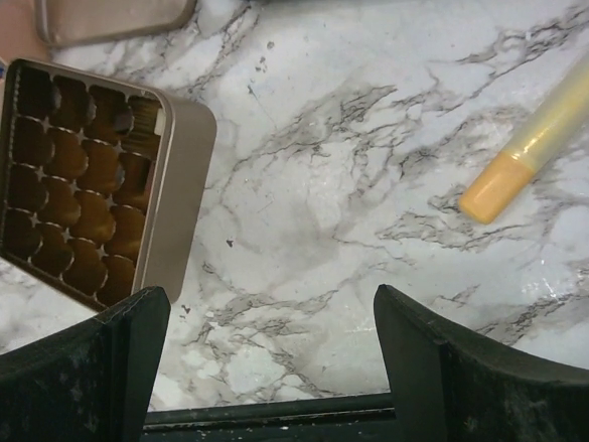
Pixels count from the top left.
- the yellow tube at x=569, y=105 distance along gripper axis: 11.5 cm.
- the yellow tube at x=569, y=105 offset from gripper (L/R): Right 16.3 cm.
